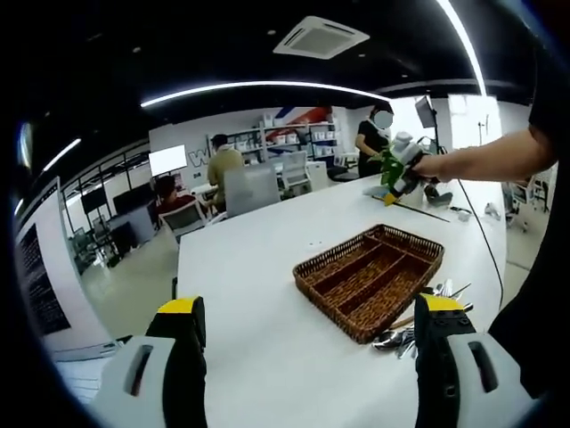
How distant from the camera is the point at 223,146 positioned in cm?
230.7

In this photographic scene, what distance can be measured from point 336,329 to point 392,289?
6.58 inches

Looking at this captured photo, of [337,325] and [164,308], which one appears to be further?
[337,325]

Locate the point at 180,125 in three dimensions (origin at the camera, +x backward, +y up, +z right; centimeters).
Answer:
(-429.9, 283.5, -371.9)

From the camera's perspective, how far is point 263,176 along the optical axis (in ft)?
5.027

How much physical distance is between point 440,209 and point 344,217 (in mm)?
502

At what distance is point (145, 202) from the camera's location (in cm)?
314.8

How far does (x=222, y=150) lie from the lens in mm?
2277

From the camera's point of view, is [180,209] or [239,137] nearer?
[180,209]

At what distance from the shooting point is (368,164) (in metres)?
1.757

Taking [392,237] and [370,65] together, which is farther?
[370,65]

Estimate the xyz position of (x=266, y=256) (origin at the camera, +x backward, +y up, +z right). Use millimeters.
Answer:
(-615, -128, -119)

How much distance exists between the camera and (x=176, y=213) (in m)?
1.541

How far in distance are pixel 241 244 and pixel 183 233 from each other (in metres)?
1.405

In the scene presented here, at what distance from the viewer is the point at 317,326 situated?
1.089ft

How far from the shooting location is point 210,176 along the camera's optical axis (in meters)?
2.312

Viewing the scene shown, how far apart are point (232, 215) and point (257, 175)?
40.6 centimetres

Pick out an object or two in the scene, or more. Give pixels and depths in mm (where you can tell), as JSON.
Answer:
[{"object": "white table", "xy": [267, 294], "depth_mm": 439}, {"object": "brown woven basket", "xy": [370, 277]}, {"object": "loose cutlery", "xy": [392, 340], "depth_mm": 253}]
